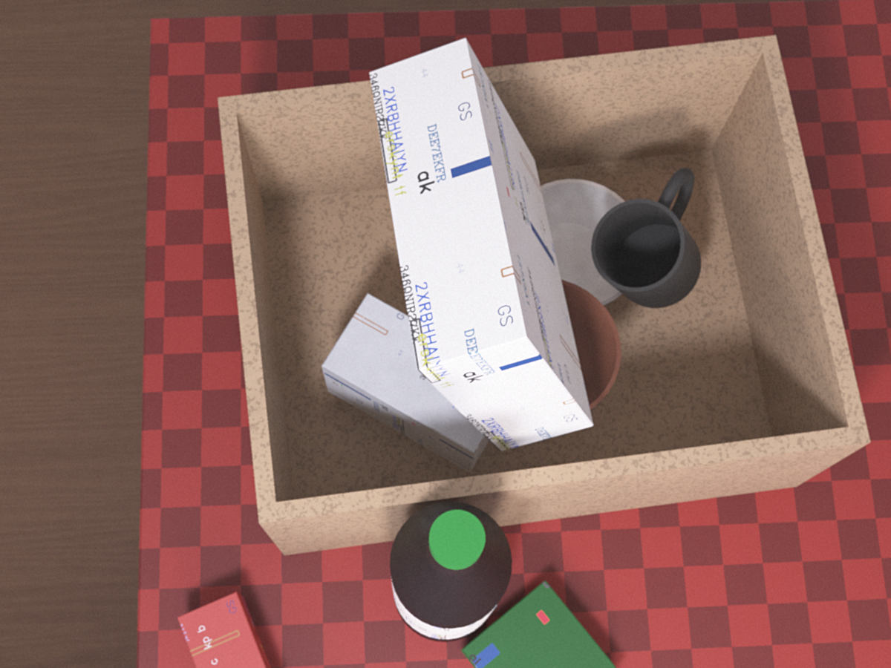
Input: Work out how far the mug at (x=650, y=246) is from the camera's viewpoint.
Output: 100.9 cm
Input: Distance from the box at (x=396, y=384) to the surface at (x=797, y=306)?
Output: 29.2 cm
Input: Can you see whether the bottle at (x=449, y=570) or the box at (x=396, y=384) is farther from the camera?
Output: The box
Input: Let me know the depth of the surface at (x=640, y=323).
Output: 104.3 cm
